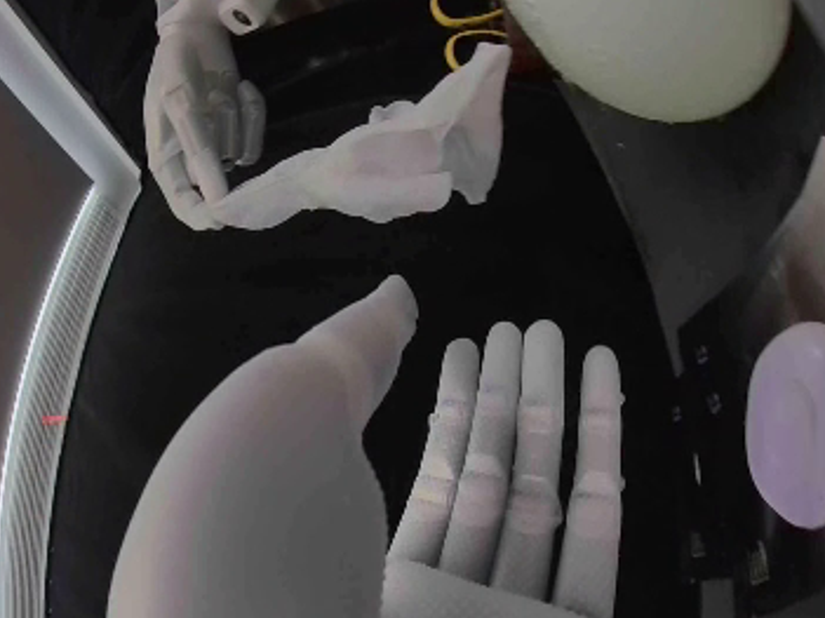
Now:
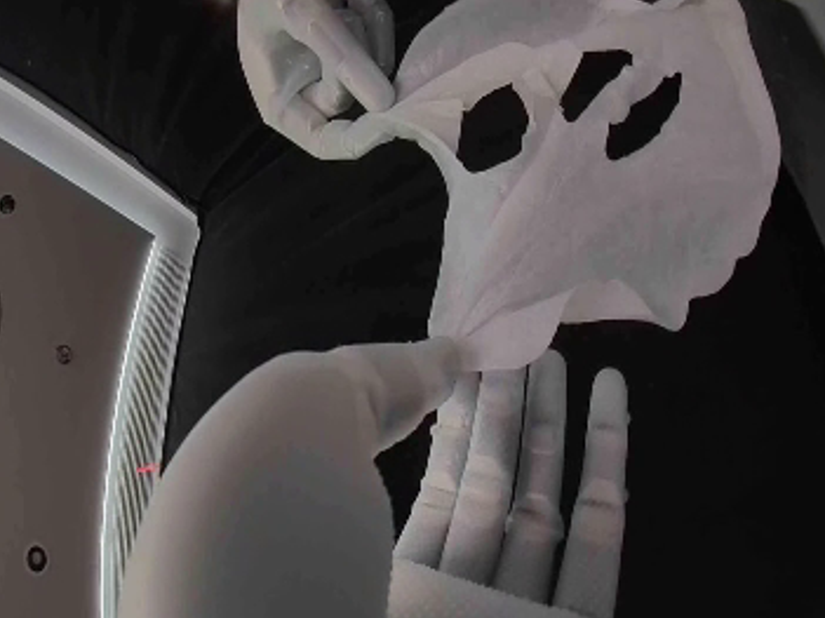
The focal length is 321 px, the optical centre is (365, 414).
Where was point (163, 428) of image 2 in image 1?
[73, 380]
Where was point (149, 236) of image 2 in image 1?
[88, 181]
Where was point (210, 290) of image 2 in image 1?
[139, 250]
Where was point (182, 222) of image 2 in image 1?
[124, 174]
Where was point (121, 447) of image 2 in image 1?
[29, 393]
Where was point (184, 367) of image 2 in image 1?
[102, 322]
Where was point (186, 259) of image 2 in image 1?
[122, 213]
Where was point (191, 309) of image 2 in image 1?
[118, 264]
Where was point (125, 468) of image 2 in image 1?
[31, 415]
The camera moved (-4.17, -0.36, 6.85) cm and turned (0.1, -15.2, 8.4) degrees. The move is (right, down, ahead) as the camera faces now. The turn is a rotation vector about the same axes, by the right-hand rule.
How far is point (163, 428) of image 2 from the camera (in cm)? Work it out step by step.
In image 1: (73, 380)
Lens distortion: too large to triangulate
Depth ≈ 113.8 cm
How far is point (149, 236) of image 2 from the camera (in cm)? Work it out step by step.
In image 1: (88, 181)
Lens distortion: too large to triangulate
Depth ≈ 110.7 cm
